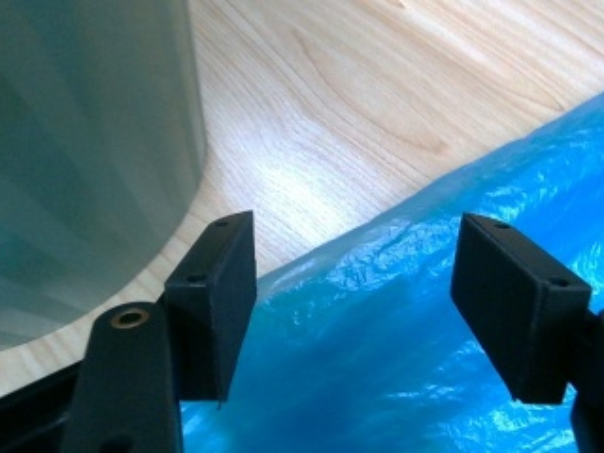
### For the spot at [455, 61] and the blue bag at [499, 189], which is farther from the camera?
The spot at [455, 61]

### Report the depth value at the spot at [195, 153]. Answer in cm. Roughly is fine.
15 centimetres

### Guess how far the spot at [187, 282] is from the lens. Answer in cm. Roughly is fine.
7 centimetres

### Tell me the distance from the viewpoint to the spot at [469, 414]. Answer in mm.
128 millimetres

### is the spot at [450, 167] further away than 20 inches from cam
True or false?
False

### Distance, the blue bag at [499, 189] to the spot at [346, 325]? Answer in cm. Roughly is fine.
7 centimetres

